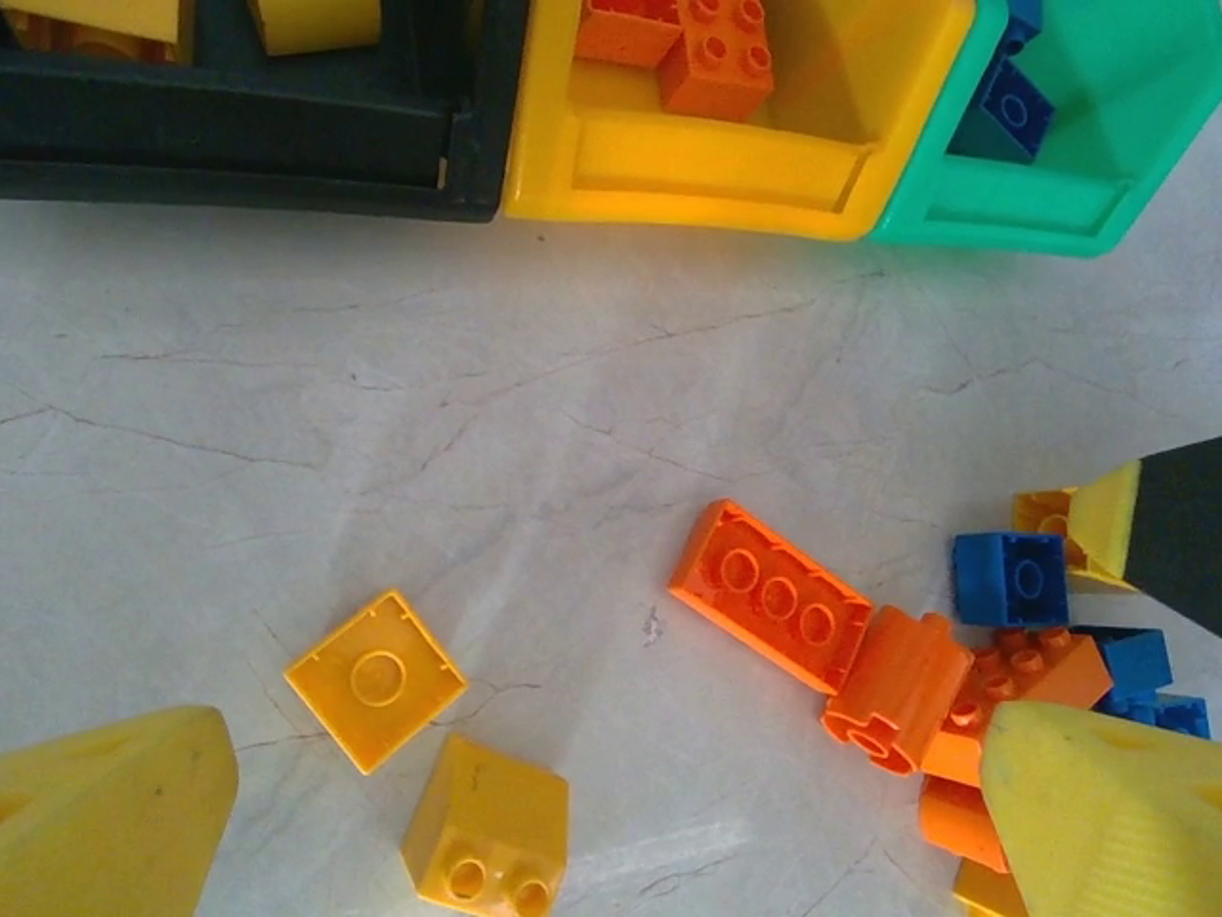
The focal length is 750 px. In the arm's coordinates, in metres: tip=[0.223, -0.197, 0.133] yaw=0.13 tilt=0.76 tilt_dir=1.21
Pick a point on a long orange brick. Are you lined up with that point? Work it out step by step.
Long orange brick: at (781, 591)
Going straight down, the gripper lands at: (432, 680)
Offset right in the picture: about 0.107 m
Offset up in the picture: about 0.022 m
Picture right, in the arm's axes = (cos(yaw), sin(yaw)) = (cos(0.13), sin(0.13)) = (0.992, 0.130)
Picture up, in the arm's axes = (-sin(yaw), cos(yaw)) = (-0.130, 0.992)
Move = offset right * picture right + offset up * picture up = 0.107 * (0.992, 0.130) + 0.022 * (-0.130, 0.992) = (0.103, 0.036) m
Target = tip + move = (0.223, -0.197) + (0.103, 0.036) = (0.326, -0.161) m
Distance to move = sqrt(0.103^2 + 0.036^2) = 0.109 m
Lined up (within 0.02 m)? 0.109 >= 0.02, so no
